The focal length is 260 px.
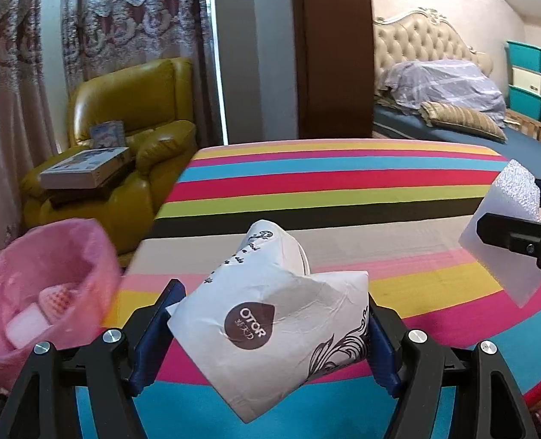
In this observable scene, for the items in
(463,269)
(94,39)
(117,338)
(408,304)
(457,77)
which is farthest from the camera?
(457,77)

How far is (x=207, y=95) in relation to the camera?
5.216 feet

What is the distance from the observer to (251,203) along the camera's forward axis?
0.350 m

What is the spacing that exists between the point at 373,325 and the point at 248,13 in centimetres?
167.5

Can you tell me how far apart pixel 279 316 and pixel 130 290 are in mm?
208

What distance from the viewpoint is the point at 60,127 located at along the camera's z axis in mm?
1188

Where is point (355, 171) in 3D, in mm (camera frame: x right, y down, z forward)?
(141, -79, 418)

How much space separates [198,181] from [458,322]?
16.13 inches

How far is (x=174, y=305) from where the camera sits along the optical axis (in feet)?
0.289

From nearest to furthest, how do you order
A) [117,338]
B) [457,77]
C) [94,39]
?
[117,338] < [94,39] < [457,77]

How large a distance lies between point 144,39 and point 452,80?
2.204m

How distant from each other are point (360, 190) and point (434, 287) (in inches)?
7.52

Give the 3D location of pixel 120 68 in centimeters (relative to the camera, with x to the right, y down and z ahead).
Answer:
(-103.6, -104.4, 138.0)

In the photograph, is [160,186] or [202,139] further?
[202,139]

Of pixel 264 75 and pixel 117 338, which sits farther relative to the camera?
pixel 264 75

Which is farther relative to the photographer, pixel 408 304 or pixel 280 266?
pixel 408 304

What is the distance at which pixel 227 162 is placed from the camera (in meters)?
0.488

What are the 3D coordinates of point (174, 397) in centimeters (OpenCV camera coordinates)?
(-6.5, 12.2, 14.1)

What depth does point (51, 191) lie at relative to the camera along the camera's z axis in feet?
2.724

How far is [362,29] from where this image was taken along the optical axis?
658 mm

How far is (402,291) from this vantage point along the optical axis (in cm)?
20.7

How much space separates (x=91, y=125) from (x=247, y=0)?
3.908ft

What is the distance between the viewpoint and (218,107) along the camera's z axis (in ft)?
5.390
